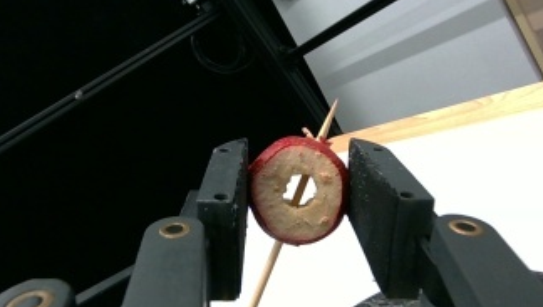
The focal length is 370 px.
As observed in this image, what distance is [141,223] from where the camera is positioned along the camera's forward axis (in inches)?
48.46

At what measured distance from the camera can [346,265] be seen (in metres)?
0.306

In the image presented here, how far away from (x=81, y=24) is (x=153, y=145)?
1.497 feet

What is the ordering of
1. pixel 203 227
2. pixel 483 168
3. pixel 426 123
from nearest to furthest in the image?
1. pixel 203 227
2. pixel 483 168
3. pixel 426 123

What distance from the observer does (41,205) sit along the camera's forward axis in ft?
3.499

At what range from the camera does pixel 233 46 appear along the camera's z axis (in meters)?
1.508

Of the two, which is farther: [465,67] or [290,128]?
[290,128]

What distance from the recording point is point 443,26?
1.328m

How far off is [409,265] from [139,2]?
4.727 feet

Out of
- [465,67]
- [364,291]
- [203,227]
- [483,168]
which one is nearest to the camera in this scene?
[203,227]

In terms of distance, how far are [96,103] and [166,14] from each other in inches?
17.30

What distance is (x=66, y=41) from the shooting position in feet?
3.748

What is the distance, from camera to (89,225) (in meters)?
1.141

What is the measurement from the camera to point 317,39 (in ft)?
4.350

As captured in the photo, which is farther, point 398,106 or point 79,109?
point 398,106

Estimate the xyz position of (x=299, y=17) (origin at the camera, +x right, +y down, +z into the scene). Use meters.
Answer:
(0.126, -0.621, 1.655)

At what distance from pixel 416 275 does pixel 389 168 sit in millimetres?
23

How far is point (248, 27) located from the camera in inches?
54.89

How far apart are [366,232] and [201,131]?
133.9cm

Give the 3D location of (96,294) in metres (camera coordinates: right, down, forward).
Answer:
(-0.030, 0.024, 0.062)

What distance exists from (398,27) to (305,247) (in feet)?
4.238

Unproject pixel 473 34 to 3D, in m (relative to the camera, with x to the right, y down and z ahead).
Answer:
(0.718, -0.424, 1.286)

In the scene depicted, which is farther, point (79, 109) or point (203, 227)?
point (79, 109)
